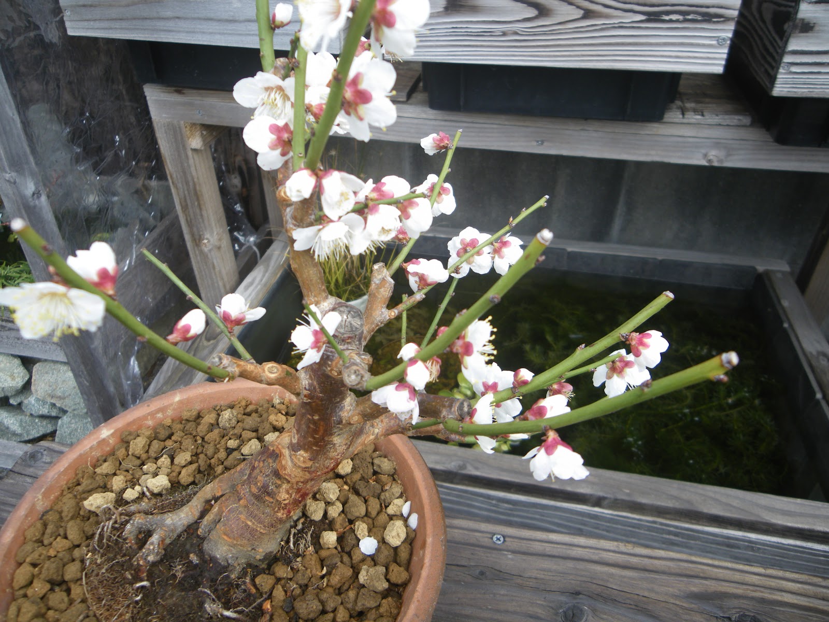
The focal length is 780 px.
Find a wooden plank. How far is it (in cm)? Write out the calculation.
Location: (199, 210)
Opposite edges: (172, 122), (224, 294)
Size in the image = √((224 - 172)² + (294 - 122)²) = 180 px
Actual size ≈ 15.1 cm
Distance from the camera = focal length · actual size / size in the image = 780 · 15.1 / 180 = 65.4 cm
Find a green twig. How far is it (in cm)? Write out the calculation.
Location: (608, 404)
Opposite edges: (446, 429), (737, 362)
Size in the image = √((737 - 446)² + (429 - 362)²) = 299 px
Actual size ≈ 11.3 cm
Distance from the camera = focal length · actual size / size in the image = 780 · 11.3 / 299 = 29.5 cm
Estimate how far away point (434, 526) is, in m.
0.443
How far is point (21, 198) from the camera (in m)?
0.532
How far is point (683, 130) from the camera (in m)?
0.571
